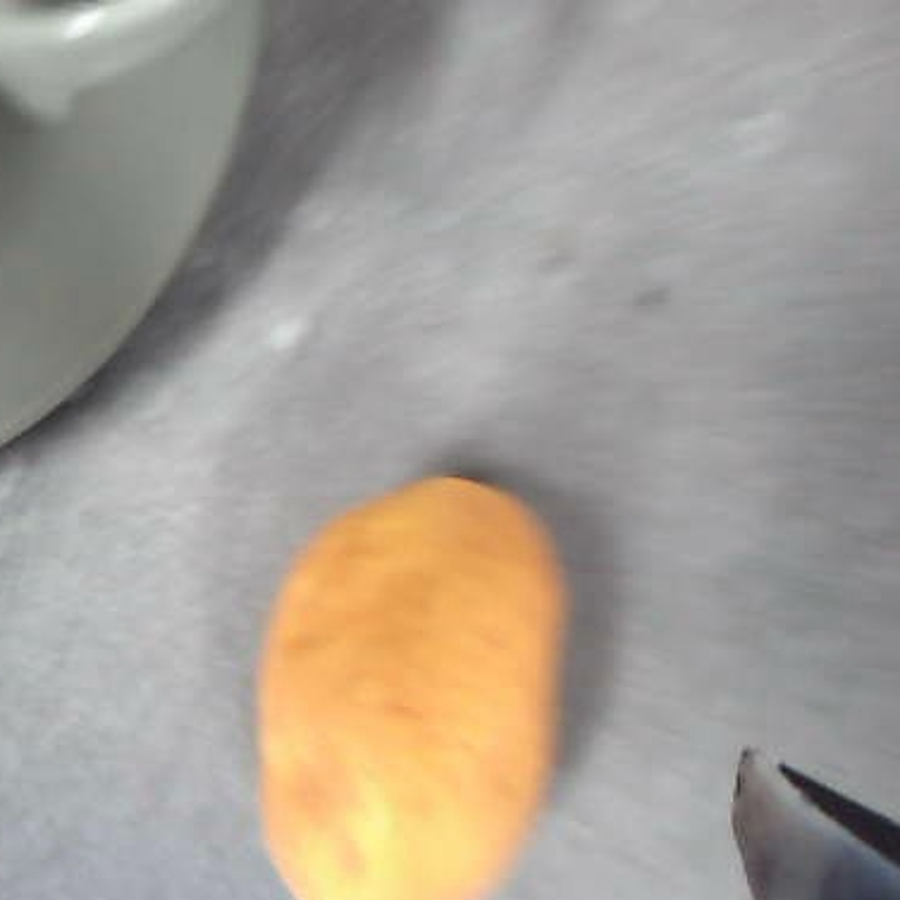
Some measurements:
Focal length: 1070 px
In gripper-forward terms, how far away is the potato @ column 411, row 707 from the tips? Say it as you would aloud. six centimetres
